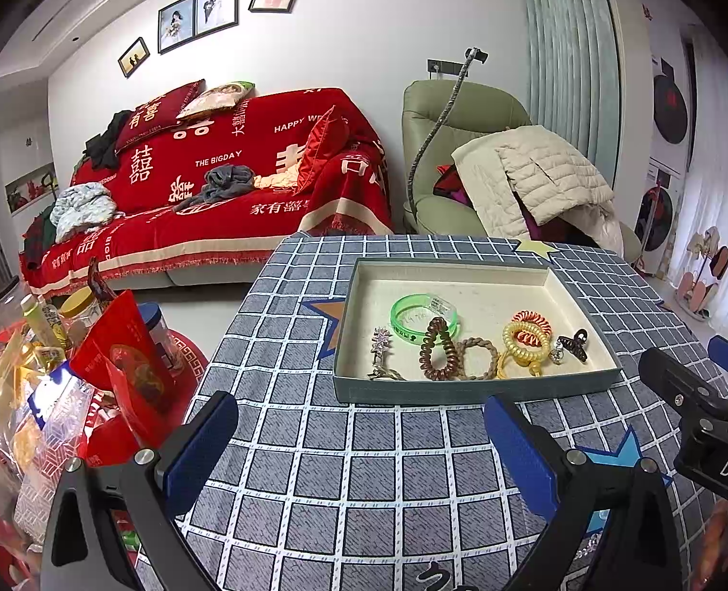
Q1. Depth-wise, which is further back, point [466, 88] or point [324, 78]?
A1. Point [324, 78].

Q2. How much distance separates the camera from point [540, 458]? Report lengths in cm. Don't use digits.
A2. Six centimetres.

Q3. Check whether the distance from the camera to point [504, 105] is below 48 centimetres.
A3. No.

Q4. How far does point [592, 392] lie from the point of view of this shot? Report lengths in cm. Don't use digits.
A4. Twenty-three centimetres.

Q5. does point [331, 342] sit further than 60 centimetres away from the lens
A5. No.

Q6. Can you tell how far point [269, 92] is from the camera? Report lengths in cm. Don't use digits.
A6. One hundred fifty centimetres.

